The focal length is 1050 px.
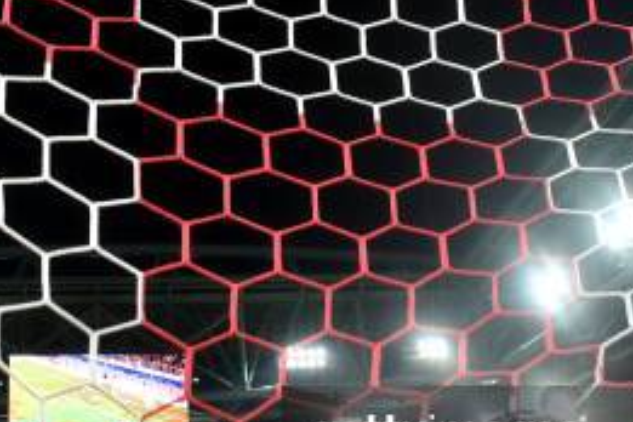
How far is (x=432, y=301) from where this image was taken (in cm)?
1762

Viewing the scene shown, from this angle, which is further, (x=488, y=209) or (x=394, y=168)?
(x=488, y=209)

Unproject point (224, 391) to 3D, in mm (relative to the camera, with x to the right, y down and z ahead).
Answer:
(-1485, 2938, 16864)

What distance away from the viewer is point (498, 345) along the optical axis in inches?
737

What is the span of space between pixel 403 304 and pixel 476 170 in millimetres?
4226

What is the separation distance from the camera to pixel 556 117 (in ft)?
40.9

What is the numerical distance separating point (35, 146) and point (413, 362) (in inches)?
379

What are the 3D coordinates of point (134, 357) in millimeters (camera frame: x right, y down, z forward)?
(-2362, 1914, 13429)

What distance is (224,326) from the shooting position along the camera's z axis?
52.1 ft

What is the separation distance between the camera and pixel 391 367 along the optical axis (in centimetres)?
1800

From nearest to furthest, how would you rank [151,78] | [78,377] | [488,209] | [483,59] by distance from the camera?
1. [151,78]
2. [483,59]
3. [78,377]
4. [488,209]

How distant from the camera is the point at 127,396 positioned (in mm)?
12629

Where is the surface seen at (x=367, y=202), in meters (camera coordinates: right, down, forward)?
(0.58, -0.09, 12.64)

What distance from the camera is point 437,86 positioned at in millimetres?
11172

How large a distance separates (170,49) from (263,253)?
24.2 feet

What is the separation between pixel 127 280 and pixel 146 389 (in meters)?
3.24

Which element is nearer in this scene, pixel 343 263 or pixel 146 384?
pixel 146 384

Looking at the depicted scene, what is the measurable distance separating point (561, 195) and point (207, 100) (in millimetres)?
5604

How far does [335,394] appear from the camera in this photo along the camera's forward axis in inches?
615

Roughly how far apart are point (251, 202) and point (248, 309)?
10.3 feet

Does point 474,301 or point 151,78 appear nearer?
point 151,78

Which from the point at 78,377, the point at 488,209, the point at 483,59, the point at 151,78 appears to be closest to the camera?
the point at 151,78

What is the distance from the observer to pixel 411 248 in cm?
1745
